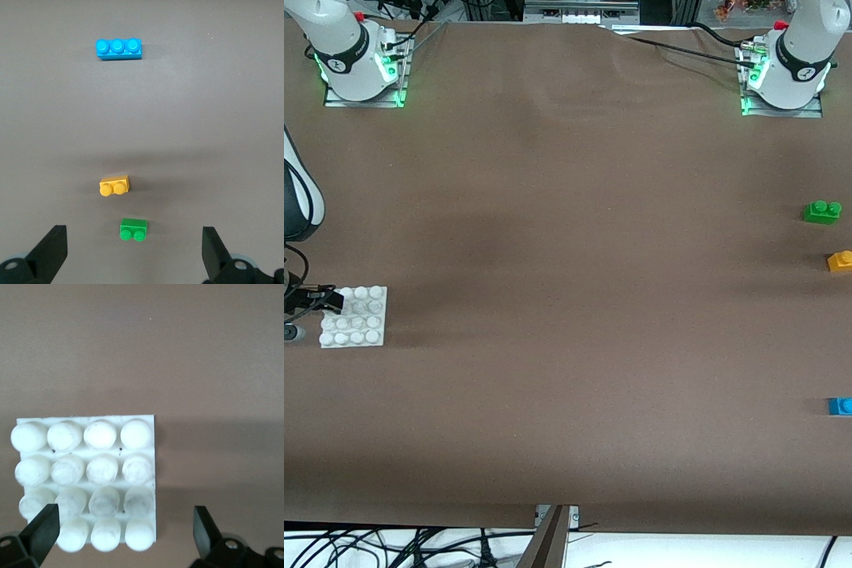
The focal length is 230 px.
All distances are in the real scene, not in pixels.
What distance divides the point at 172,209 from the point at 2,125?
45.9 cm

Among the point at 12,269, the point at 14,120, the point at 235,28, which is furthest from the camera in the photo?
the point at 14,120

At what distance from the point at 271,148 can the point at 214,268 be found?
0.50m

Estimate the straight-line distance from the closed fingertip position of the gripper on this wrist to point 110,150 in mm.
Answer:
397

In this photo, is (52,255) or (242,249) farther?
(242,249)

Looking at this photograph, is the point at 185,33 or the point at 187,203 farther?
the point at 187,203

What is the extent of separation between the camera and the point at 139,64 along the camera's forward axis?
52.0cm

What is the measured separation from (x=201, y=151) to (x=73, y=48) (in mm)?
377

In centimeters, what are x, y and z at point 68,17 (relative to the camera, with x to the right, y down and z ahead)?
(-16.2, -27.4, 51.0)

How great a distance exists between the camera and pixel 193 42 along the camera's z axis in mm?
508

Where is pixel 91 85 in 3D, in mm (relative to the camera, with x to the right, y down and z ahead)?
(-115, -130, 531)

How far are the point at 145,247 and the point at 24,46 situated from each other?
0.56m

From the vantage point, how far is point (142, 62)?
519mm

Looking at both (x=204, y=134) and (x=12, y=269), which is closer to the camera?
(x=12, y=269)

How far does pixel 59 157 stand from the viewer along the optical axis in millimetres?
560

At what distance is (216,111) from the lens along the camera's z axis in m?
0.53

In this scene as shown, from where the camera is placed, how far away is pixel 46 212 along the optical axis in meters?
0.58

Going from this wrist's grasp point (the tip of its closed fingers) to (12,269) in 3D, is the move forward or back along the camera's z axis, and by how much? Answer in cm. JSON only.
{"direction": "back", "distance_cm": 6.1}

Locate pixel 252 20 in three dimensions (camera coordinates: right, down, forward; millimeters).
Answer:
(244, -269, 497)

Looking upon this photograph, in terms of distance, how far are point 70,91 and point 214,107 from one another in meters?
0.34

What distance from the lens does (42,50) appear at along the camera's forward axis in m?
0.52

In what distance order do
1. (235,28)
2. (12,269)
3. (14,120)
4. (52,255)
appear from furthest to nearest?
(14,120), (235,28), (52,255), (12,269)

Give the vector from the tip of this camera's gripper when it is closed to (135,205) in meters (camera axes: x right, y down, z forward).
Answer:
(-0.011, 0.095, 0.408)

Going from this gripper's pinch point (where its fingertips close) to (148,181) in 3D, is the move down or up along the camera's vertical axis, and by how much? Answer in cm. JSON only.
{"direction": "down", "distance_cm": 3.2}

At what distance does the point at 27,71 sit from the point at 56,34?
10.7 cm

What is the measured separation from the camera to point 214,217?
570mm

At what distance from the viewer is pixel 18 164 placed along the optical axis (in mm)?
566
